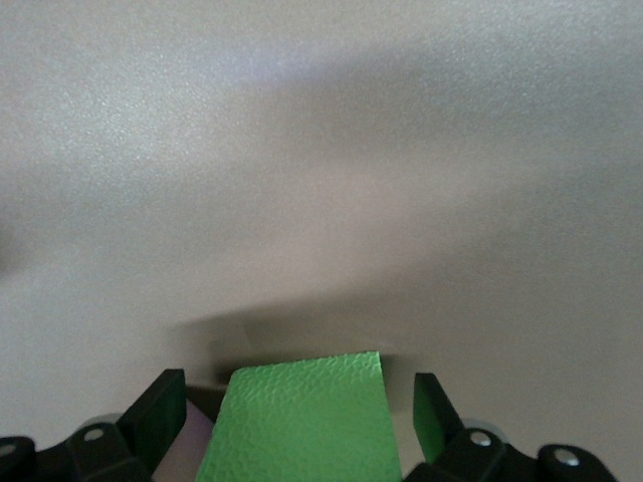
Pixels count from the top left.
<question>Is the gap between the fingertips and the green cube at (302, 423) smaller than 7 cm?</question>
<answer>Yes.</answer>
